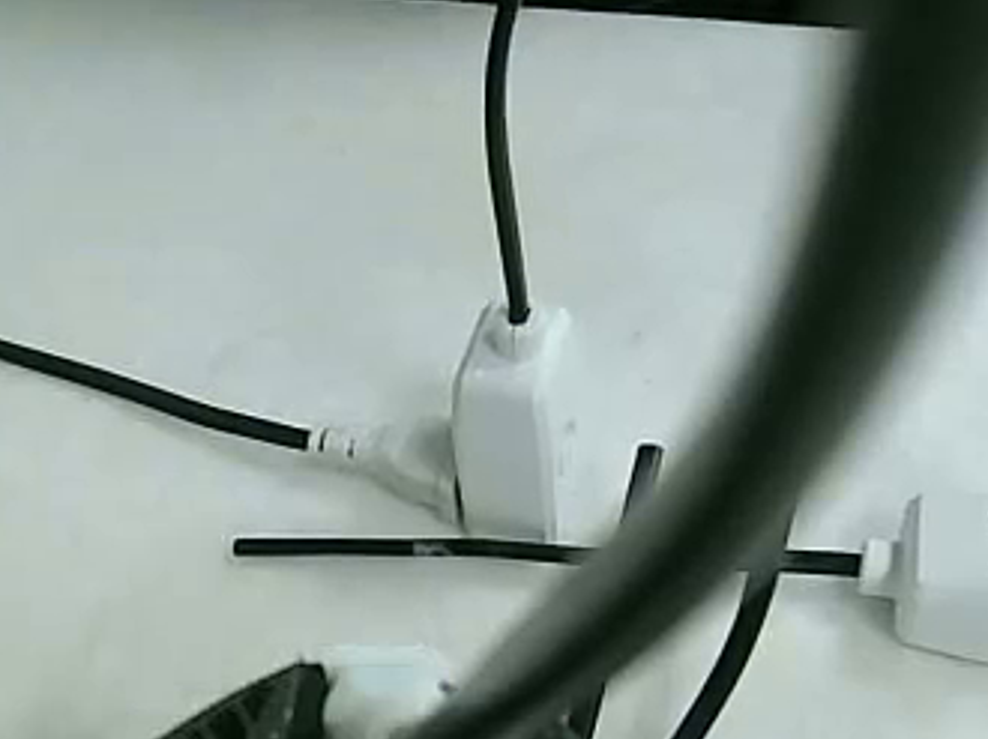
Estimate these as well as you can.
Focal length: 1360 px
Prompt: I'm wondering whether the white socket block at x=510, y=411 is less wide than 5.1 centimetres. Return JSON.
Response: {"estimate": true}

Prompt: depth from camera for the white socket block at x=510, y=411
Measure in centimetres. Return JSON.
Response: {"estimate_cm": 25.9}

